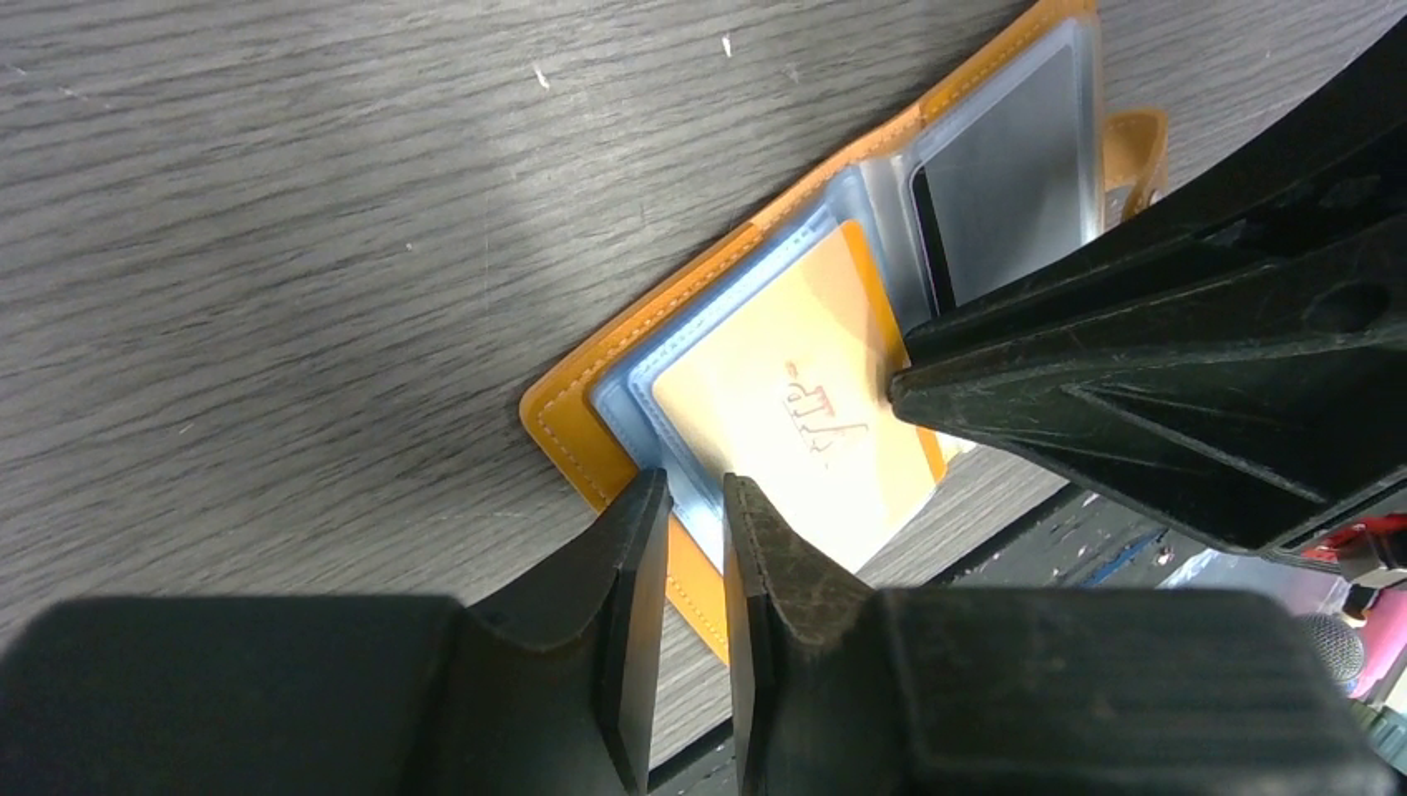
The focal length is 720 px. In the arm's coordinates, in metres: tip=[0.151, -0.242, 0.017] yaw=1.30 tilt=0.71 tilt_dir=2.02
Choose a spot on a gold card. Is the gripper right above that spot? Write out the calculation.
Gold card: at (769, 393)
Spot straight below the gripper: (687, 487)
Offset right in the picture ≈ 0.018 m
Offset up in the picture ≈ 0.017 m
Picture right, in the arm's axes = (cos(yaw), sin(yaw)) = (cos(1.30), sin(1.30)) = (0.267, 0.964)
Picture up, in the arm's axes = (-sin(yaw), cos(yaw)) = (-0.964, 0.267)
Move = offset right × picture right + offset up × picture up = 0.018 × (0.267, 0.964) + 0.017 × (-0.964, 0.267) = (-0.012, 0.022) m
Goal = tip + move = (0.151, -0.242) + (-0.012, 0.022) = (0.139, -0.220) m
Distance to move = √((-0.012)² + 0.022²) = 0.025 m
Lined up (within 0.02 m)? 0.025 ≥ 0.02, so no
